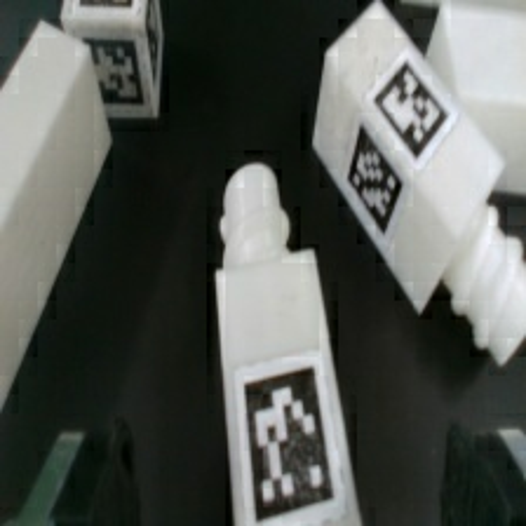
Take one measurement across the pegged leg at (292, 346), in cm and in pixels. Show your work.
Actual span: about 3.0 cm
Edge pixels: (224, 356), (331, 341)
Span in pixels = sqrt((331 - 224)^2 + (356 - 341)^2) = 108 px
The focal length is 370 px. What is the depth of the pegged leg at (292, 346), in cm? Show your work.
Distance = focal length * actual span / span in pixels = 370 * 3.0 / 108 = 10.3 cm
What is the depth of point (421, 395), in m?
0.134
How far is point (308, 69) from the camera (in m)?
0.181
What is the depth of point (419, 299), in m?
0.140
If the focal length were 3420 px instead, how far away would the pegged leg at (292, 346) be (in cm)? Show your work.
Distance = focal length * actual span / span in pixels = 3420 * 3.0 / 108 = 95.0 cm
